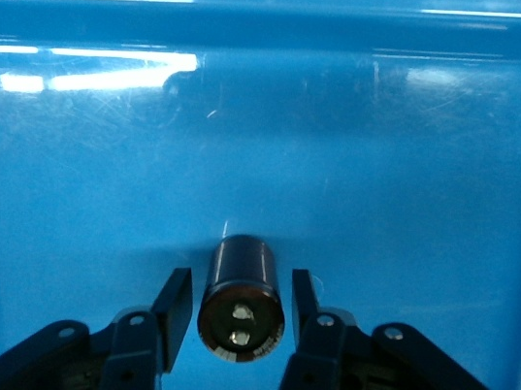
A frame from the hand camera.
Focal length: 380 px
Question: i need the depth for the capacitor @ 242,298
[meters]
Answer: 0.127 meters

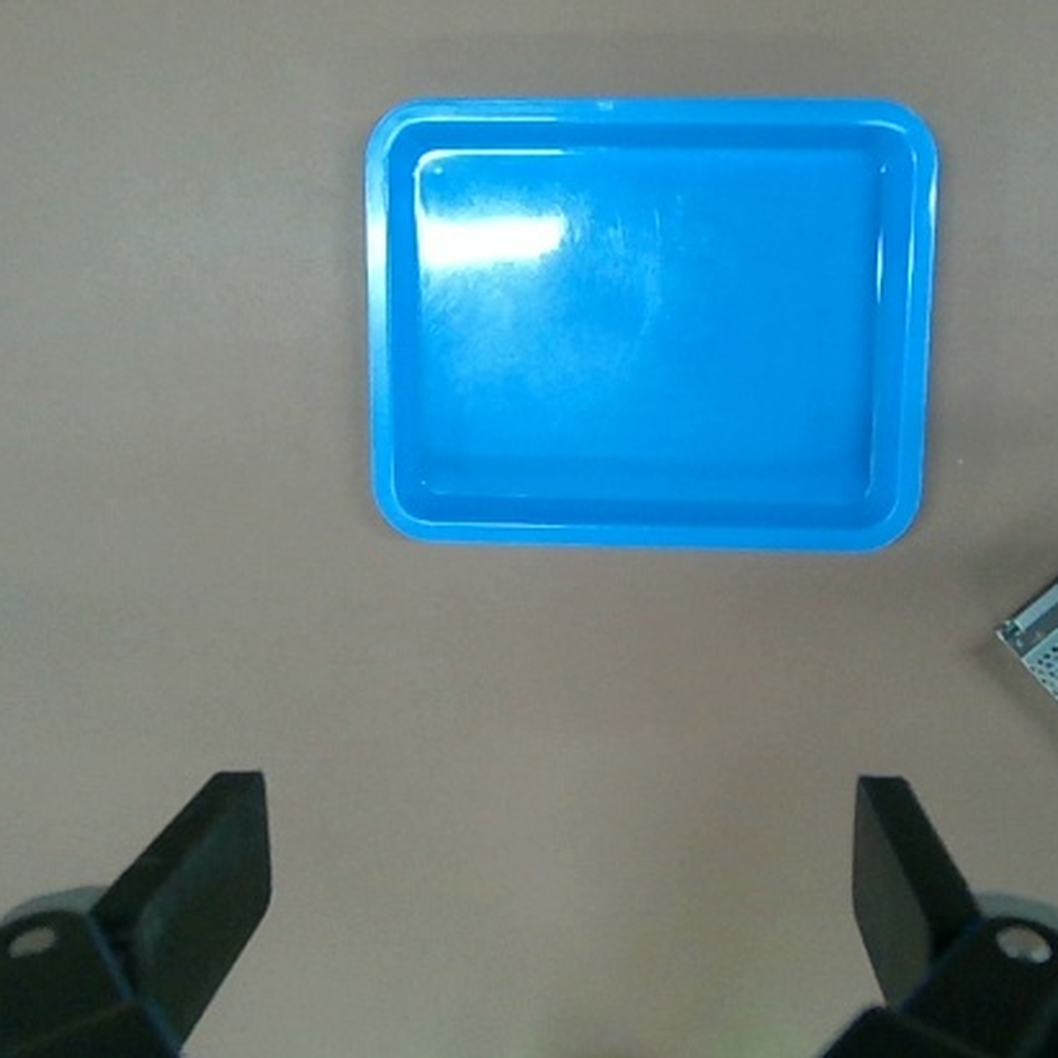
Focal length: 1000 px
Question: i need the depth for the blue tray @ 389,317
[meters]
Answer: 0.601 meters

